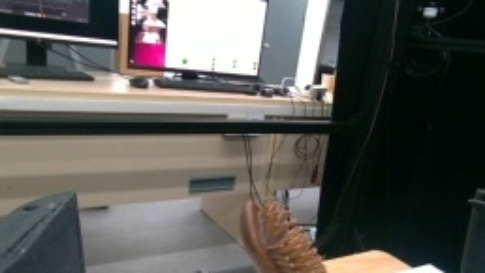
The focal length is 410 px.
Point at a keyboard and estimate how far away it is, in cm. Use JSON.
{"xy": [181, 83], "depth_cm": 172.5}
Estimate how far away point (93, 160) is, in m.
1.436
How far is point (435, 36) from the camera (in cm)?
137.9
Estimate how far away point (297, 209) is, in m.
2.104
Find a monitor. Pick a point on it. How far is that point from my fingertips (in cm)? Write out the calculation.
Where the fingertips would meet: pixel (263, 209), depth ≈ 11.4 cm
Monitor: pixel (198, 27), depth ≈ 176.7 cm
Forward = object depth − fingertip depth = 176.7 − 11.4 = 165.3 cm
Right of the fingertips ≈ -14.1 cm
Down from the fingertips ≈ -68.1 cm
Distance = √(forward² + right² + down²) = √(165.3² + (-14.1)² + (-68.1)²) = 179.3 cm
